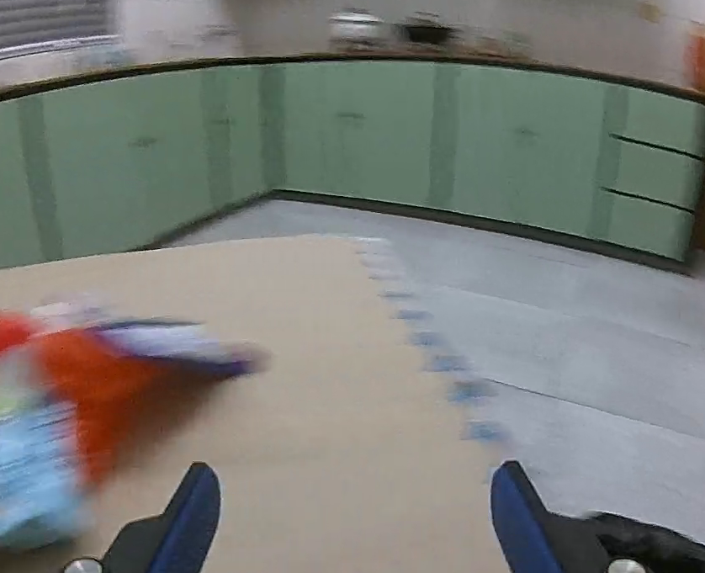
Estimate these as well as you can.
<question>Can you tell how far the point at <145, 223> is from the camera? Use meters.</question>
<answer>I'd say 2.035 m.</answer>
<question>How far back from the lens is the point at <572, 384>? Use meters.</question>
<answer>That's 1.225 m.</answer>
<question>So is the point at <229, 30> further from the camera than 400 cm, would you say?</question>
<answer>Nope.</answer>
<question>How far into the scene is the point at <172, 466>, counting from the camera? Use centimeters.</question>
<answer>Somewhere near 27.2 cm.</answer>
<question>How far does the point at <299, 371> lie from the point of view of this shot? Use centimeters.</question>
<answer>The point at <299, 371> sits about 36.1 cm away.</answer>
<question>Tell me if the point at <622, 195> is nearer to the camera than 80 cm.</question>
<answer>Nope.</answer>
